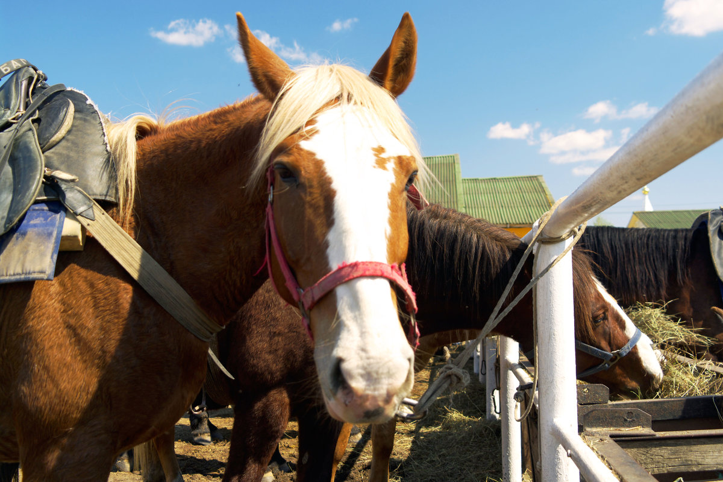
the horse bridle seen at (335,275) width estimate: 0.244 m
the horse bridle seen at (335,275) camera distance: 0.719 m
